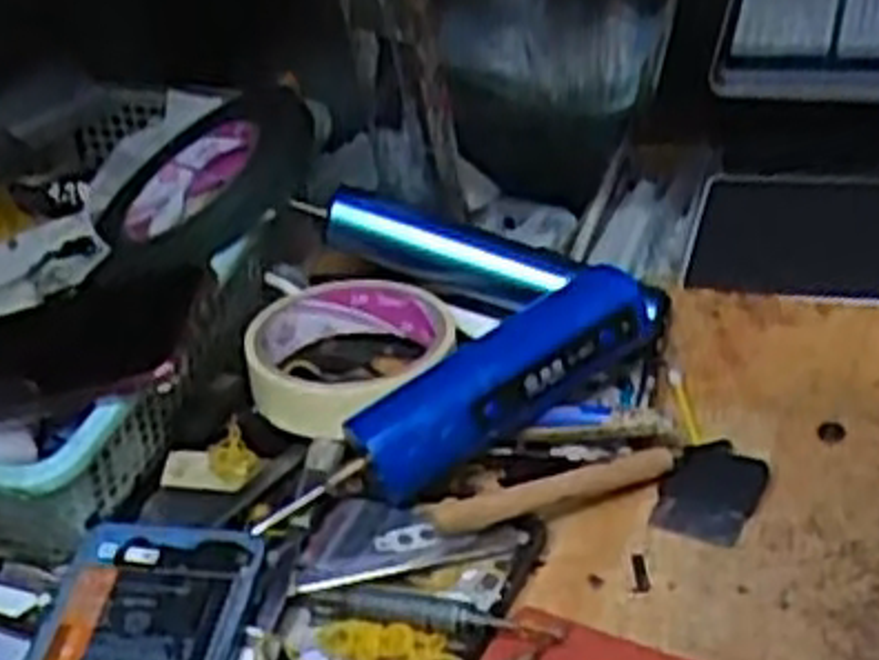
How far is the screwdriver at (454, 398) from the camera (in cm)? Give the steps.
Edges: (253, 534), (645, 286)
Physical size parallel to the image plane ≈ 18.9 cm
Apparent size = √((645 - 253)² + (534 - 286)²) = 464 px
Focal length ≈ 1340 px
Distance from the camera = focal length × physical size / apparent size = 1340 × 18.9 / 464 = 54.6 cm
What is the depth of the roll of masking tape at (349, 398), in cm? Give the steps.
Edges: (243, 344), (456, 344)
Physical size parallel to the image plane ≈ 9.2 cm
Apparent size = 456 - 243 = 213 px
Distance from the camera = focal length × physical size / apparent size = 1340 × 9.2 / 213 = 57.9 cm
